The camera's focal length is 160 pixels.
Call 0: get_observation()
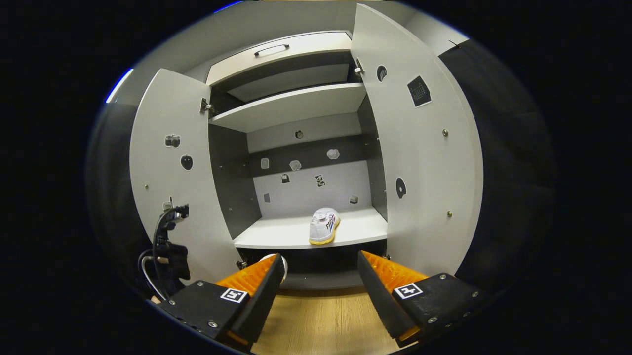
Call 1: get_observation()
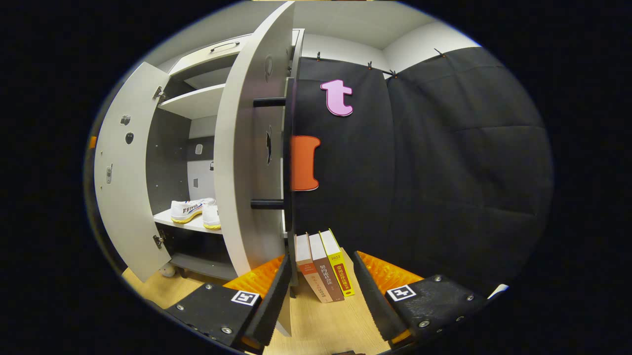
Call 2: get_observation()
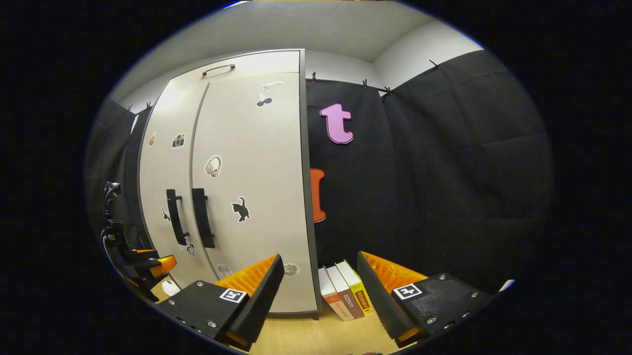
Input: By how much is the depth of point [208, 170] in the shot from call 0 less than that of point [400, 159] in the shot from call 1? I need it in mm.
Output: 454
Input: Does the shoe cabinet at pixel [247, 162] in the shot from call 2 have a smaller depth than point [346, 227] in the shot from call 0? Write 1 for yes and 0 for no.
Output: 1
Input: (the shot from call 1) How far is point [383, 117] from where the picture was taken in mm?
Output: 854
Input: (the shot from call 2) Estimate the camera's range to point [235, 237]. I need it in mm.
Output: 303
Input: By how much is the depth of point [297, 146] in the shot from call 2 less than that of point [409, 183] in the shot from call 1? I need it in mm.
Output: 434
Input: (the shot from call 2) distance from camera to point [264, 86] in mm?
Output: 332
